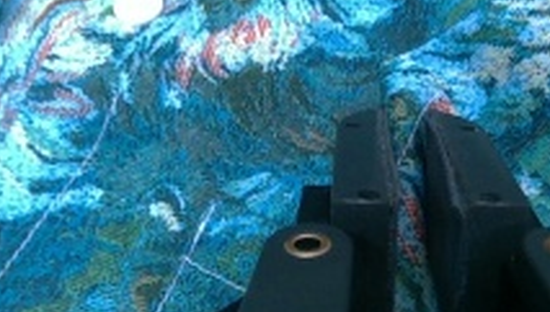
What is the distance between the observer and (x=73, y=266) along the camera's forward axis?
12.1 cm

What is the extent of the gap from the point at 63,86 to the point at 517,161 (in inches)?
4.07

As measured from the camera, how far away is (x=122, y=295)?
0.117 meters

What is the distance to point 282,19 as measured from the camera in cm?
14.6

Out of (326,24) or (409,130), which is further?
(326,24)

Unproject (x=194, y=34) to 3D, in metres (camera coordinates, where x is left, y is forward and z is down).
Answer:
(0.020, 0.146, -0.031)

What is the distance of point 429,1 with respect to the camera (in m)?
0.145

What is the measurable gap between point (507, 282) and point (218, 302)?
0.061 meters

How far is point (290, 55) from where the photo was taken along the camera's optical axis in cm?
14.0

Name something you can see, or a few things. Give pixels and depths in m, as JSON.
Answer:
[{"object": "shirt fabric", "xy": [200, 68], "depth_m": 0.139}]

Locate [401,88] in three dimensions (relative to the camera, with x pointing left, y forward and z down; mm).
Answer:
(-25, 106, -13)

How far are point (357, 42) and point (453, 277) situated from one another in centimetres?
8.2

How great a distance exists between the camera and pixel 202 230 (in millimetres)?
122

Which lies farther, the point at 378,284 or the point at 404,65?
the point at 404,65

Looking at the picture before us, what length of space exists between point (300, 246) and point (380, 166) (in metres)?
0.020

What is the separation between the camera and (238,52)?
0.142 m

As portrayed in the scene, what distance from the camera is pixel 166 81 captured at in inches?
5.35

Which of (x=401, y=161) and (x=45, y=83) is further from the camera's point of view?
(x=45, y=83)
